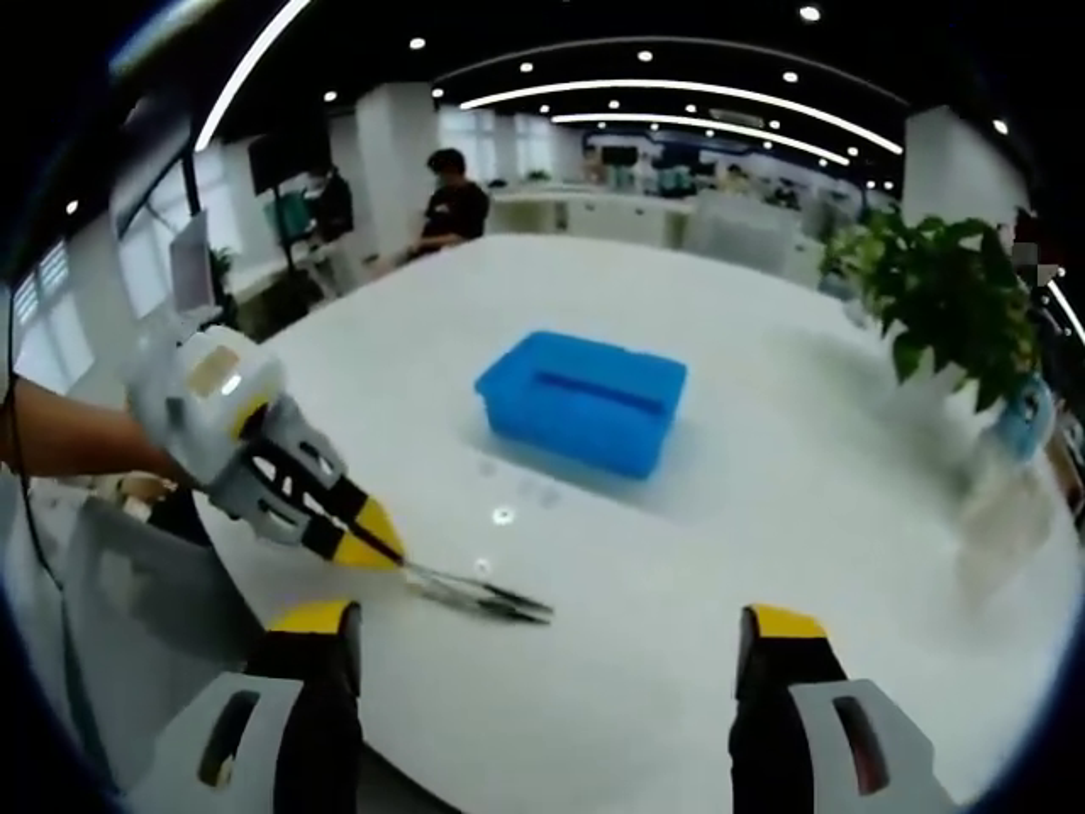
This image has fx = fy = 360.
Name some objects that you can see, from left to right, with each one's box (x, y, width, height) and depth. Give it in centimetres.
- blue plastic box: [475, 332, 212, 146]; 36.8 cm
- computer monitor: [600, 146, 39, 20]; 391.6 cm
- computer monitor: [659, 144, 41, 24]; 369.8 cm

